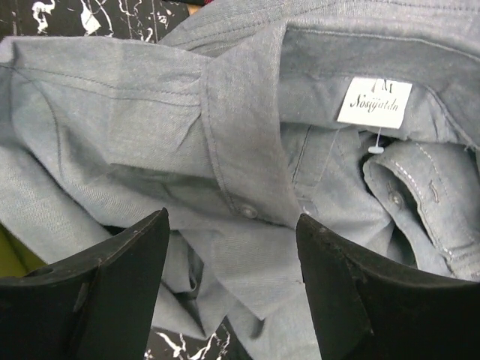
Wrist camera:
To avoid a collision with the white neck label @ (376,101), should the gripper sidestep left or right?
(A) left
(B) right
A
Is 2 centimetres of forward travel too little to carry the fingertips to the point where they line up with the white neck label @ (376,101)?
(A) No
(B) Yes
B
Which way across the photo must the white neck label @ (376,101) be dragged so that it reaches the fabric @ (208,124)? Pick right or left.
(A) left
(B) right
A
